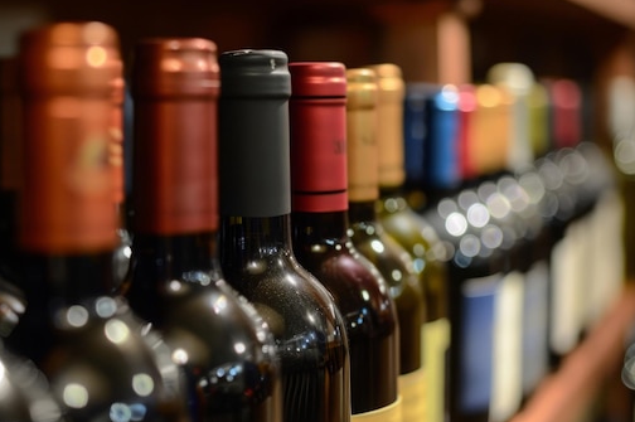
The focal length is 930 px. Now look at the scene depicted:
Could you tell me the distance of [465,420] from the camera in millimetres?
937

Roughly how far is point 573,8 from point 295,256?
1.10 m

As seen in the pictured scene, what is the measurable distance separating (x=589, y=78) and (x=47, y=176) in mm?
2543

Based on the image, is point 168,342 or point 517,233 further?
point 517,233

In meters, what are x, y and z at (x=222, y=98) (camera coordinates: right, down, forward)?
(-0.05, -0.06, 0.48)

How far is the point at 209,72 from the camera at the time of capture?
1.33 feet

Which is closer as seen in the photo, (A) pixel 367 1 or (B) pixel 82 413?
(B) pixel 82 413

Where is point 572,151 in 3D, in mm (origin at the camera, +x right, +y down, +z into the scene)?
(461, -107, 1693)

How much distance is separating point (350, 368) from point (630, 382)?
6.05 feet

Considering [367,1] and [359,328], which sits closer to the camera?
[359,328]

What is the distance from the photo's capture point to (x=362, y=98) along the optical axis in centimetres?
62

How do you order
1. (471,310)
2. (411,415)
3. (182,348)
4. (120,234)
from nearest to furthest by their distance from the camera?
(182,348)
(120,234)
(411,415)
(471,310)

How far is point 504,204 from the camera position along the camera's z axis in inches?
44.5

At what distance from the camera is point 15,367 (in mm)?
340

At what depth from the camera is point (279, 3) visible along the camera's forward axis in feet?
4.38

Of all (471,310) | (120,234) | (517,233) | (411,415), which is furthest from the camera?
(517,233)

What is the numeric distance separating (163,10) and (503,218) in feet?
1.61

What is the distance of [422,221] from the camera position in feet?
2.90

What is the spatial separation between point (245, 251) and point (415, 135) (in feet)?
1.34

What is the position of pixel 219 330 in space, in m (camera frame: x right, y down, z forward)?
(-0.05, 0.06, 0.43)

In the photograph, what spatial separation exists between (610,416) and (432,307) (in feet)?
5.22

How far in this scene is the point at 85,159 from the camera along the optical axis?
0.34 m

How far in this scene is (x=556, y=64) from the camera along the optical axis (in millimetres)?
2550
